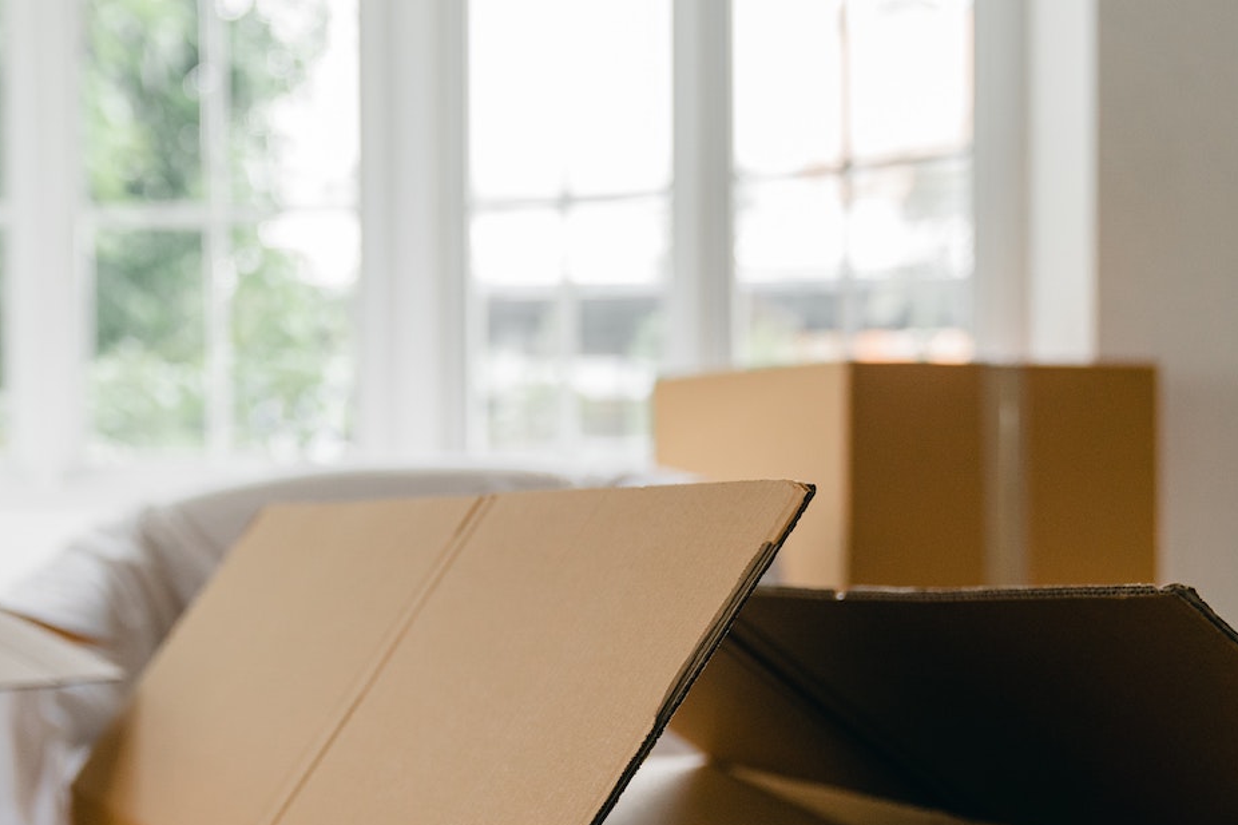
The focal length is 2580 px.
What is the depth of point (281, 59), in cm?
356.9
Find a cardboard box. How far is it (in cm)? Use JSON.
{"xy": [936, 467], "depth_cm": 277.3}
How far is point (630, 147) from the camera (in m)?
3.468
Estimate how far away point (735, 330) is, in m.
3.440
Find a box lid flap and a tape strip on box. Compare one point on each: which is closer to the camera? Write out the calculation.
Box lid flap: at (431, 701), depth ~ 141.8 cm
Tape strip on box: at (1007, 476), depth ~ 280.2 cm
Compare the depths: 141.8 < 280.2
Answer: box lid flap
